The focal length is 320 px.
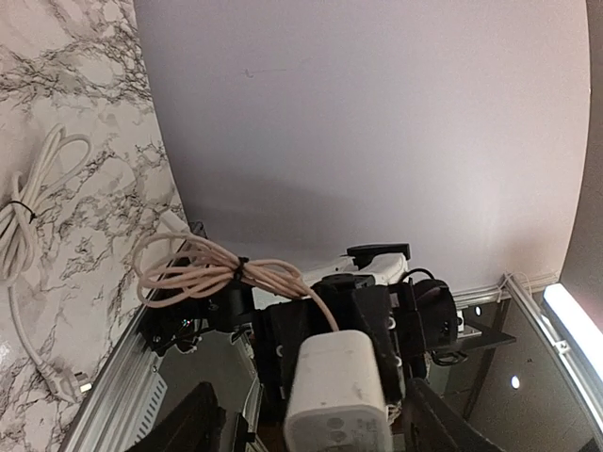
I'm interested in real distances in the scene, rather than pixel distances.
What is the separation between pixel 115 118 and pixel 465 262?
2.541 ft

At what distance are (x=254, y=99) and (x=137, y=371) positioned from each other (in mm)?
492

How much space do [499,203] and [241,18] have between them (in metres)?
0.66

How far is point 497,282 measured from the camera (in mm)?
730

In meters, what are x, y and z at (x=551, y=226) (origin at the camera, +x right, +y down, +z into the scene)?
(0.624, -0.015, 0.651)

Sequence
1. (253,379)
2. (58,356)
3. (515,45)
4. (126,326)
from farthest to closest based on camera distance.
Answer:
1. (253,379)
2. (515,45)
3. (126,326)
4. (58,356)

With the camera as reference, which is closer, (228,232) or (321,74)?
(321,74)

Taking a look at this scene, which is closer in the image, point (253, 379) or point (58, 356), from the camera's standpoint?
point (58, 356)

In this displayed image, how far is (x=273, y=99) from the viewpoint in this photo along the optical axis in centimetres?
54.7

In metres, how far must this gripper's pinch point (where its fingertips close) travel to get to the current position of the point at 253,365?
0.84

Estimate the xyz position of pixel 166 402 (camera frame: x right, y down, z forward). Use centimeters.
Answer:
(-22.1, 26.6, 41.7)

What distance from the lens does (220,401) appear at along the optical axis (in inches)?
23.64

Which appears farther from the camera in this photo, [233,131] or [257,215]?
[257,215]

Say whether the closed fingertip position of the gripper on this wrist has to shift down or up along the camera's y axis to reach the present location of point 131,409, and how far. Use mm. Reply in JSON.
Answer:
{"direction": "down", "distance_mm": 181}

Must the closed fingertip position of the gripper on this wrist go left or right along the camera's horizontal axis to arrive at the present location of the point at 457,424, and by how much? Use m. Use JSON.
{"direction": "right", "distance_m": 0.036}

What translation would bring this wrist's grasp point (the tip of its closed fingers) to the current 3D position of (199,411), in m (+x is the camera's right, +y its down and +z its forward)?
(-0.031, -0.003, -0.017)

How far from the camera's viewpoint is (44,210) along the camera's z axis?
258 millimetres

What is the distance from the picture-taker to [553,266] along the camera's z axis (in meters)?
0.71

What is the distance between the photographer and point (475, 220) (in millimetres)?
652

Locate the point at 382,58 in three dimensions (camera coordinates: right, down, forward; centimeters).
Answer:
(13.4, -31.3, 50.6)

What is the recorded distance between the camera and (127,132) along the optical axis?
42.4 centimetres

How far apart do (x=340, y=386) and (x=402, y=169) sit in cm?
58.3

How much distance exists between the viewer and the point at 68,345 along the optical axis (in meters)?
0.26

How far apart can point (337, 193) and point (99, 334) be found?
1.601ft

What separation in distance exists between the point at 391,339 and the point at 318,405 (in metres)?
0.05

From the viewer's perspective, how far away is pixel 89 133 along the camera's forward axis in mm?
334

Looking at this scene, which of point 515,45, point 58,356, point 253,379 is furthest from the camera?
point 253,379
